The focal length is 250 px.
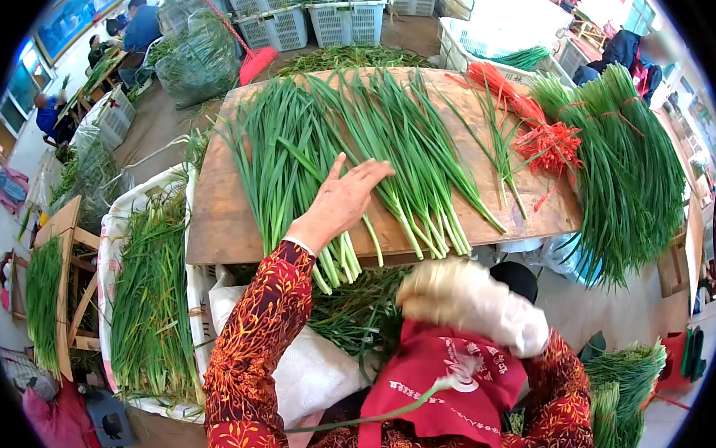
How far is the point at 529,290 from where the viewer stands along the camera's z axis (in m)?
0.37

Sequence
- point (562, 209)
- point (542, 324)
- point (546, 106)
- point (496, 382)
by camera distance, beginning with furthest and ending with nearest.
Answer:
point (546, 106) > point (562, 209) > point (496, 382) > point (542, 324)

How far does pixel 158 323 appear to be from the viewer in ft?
1.56

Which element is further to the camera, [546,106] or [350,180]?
[546,106]

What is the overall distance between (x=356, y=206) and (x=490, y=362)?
1.117 feet

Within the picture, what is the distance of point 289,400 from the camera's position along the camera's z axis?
0.28m

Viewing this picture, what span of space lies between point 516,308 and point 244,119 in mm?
574

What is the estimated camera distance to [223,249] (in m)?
0.37

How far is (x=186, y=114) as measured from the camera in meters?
1.19

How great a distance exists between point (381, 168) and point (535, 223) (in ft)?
0.97

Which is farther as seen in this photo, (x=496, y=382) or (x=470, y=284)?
(x=496, y=382)

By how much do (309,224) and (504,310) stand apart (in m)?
0.24

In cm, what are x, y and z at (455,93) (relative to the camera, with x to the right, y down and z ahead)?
(22.7, -30.5, 48.4)

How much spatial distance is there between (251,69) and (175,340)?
1460mm

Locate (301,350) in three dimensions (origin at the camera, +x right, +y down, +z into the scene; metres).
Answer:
(-0.089, 0.198, 0.344)

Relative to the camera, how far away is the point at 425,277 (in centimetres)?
25.0

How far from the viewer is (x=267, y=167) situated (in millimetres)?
368

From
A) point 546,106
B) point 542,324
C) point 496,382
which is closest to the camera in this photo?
point 542,324

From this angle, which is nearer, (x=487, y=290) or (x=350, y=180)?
(x=487, y=290)

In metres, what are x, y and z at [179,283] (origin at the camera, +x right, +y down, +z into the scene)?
(-0.448, 0.148, 0.488)

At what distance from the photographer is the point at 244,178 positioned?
400 mm

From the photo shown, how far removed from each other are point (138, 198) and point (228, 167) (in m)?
0.53

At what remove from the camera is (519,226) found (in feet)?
1.19
